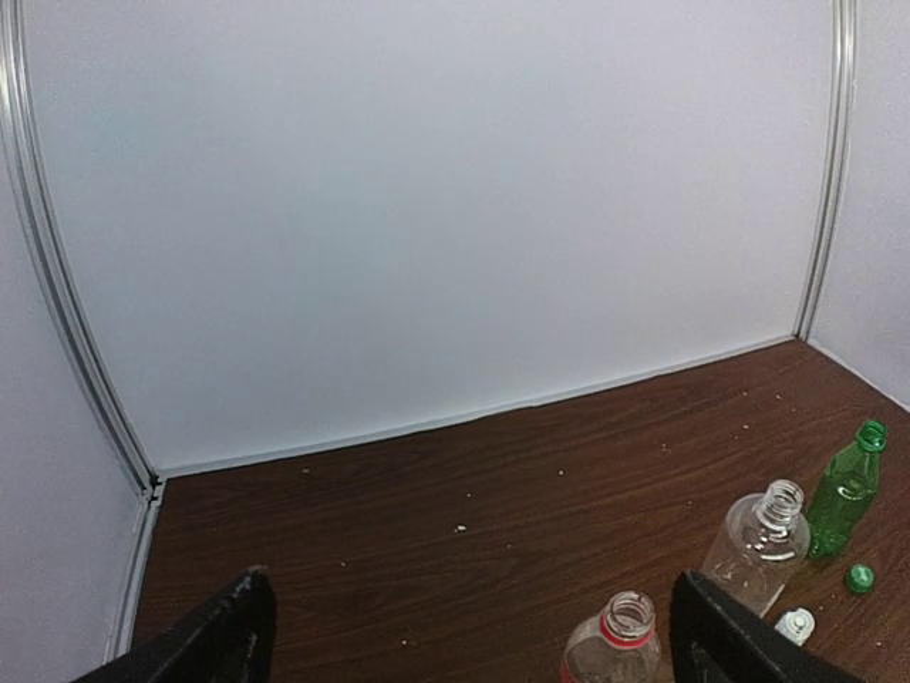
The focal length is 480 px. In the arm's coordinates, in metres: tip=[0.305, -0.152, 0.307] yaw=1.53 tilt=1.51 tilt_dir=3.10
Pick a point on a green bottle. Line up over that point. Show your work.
Green bottle: pixel (848, 487)
Spot straight below the gripper: below the image
Gap right in the image ≈ 0.347 m
Gap up in the image ≈ 0.186 m
Image right, in the arm's axes = (cos(yaw), sin(yaw)) = (cos(1.53), sin(1.53)) = (0.041, 0.999)
Image up, in the arm's axes = (-sin(yaw), cos(yaw)) = (-0.999, 0.041)
Move = gap right · image right + gap up · image up = 0.347 · (0.041, 0.999) + 0.186 · (-0.999, 0.041) = (-0.172, 0.354) m
New position = tip + move = (0.305, -0.152) + (-0.172, 0.354) = (0.133, 0.202) m
Length of the move = √((-0.172)² + 0.354²) = 0.394 m
Lined up already (within 0.02 m)? 0.394 ≥ 0.02, so no
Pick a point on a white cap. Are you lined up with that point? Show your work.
White cap: pixel (798, 625)
Spot straight below the gripper: below the image
Gap right in the image ≈ 0.275 m
Gap up in the image ≈ 0.101 m
Image right, in the arm's axes = (cos(yaw), sin(yaw)) = (cos(1.53), sin(1.53)) = (0.041, 0.999)
Image up, in the arm's axes = (-sin(yaw), cos(yaw)) = (-0.999, 0.041)
Move = gap right · image right + gap up · image up = 0.275 · (0.041, 0.999) + 0.101 · (-0.999, 0.041) = (-0.090, 0.279) m
New position = tip + move = (0.305, -0.152) + (-0.090, 0.279) = (0.215, 0.127) m
Length of the move = √((-0.090)² + 0.279²) = 0.293 m
Lined up (within 0.02 m)? 0.293 ≥ 0.02, so no
